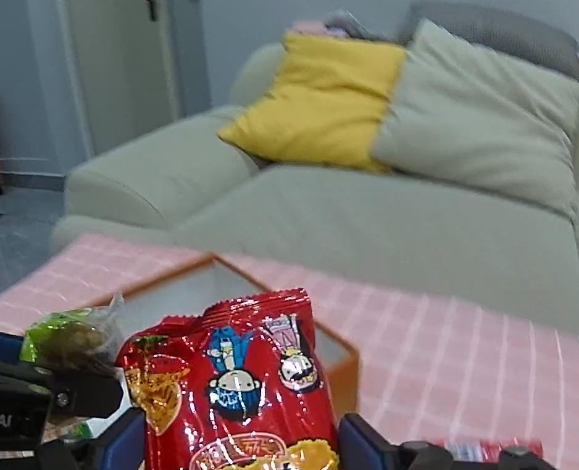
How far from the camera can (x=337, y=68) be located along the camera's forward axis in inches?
43.76

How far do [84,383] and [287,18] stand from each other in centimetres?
150.6

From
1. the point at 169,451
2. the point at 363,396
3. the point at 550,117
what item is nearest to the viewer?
the point at 169,451

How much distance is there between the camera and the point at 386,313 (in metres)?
0.570

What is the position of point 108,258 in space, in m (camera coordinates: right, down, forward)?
(-0.294, 0.033, 0.717)

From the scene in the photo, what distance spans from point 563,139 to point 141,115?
2.479 meters

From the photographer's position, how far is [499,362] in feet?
1.566

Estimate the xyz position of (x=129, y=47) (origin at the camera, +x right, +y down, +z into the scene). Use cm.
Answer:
(-94.0, -119.1, 256.3)

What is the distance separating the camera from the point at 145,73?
2.745 meters

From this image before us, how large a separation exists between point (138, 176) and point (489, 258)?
685 mm

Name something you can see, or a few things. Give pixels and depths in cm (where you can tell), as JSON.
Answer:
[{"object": "green packet", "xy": [67, 334], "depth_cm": 16.0}, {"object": "red wrapped bar", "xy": [493, 448]}, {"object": "orange box", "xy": [345, 365], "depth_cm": 33.2}, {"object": "red snack bag", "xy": [246, 420], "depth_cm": 13.0}]

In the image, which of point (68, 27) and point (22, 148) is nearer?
point (68, 27)

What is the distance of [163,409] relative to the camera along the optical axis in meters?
0.131

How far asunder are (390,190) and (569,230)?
14.36 inches

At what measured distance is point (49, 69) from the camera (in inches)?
81.12

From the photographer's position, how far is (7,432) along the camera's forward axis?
10.5 centimetres

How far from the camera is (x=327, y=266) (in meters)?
0.679

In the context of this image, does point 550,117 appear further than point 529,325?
Yes
